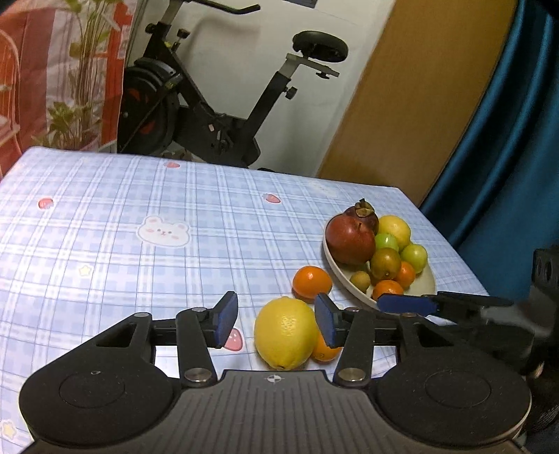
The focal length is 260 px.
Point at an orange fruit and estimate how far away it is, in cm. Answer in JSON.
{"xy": [311, 281], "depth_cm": 26.8}
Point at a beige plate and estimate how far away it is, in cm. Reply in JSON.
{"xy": [423, 284], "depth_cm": 34.9}
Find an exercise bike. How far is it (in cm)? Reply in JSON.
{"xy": [154, 118], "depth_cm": 98.5}
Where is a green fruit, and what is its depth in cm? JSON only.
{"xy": [414, 254], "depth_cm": 35.2}
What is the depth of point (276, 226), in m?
0.37
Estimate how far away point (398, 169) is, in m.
0.64
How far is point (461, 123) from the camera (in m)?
0.51
